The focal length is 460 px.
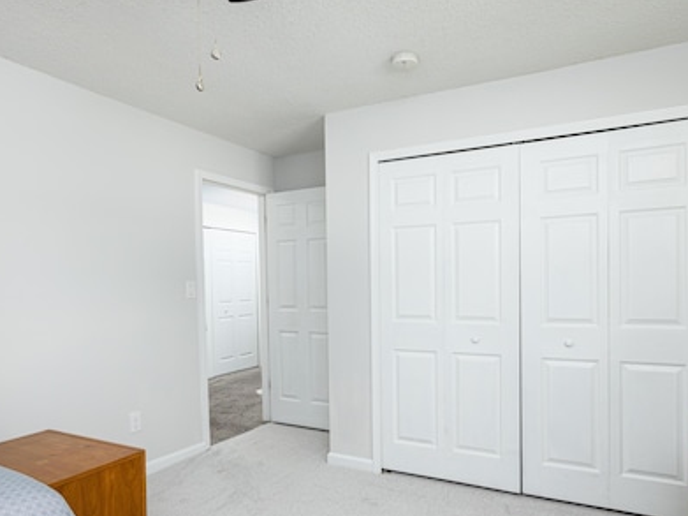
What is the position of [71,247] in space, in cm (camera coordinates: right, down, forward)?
(-154, -5, 274)

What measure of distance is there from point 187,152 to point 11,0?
59.2 inches

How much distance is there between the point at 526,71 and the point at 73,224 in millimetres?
2676

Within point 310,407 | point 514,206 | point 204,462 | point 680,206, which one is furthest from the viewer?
point 310,407

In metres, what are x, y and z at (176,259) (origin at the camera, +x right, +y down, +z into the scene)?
(-1.18, 0.03, 3.38)

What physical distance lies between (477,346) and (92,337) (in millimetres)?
2282

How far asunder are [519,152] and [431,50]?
0.74 meters

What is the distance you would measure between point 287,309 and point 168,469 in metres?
1.60

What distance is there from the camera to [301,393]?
4.02 meters

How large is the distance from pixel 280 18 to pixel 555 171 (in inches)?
61.7

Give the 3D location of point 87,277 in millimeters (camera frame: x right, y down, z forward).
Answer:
(-1495, 127, 2809)

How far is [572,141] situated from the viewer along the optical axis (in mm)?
2467

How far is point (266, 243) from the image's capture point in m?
4.28

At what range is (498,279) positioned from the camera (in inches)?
103

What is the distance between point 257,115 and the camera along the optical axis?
3.26m

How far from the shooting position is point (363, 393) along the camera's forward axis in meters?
3.00

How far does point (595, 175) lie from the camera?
239 cm

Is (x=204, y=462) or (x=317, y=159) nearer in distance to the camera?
(x=204, y=462)

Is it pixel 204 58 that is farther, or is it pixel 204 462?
pixel 204 462

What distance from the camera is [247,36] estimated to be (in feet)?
7.38

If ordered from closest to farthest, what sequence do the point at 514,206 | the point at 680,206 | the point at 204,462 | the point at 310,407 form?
the point at 680,206 → the point at 514,206 → the point at 204,462 → the point at 310,407

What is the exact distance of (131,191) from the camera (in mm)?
3105

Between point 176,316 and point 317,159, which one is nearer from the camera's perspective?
point 176,316
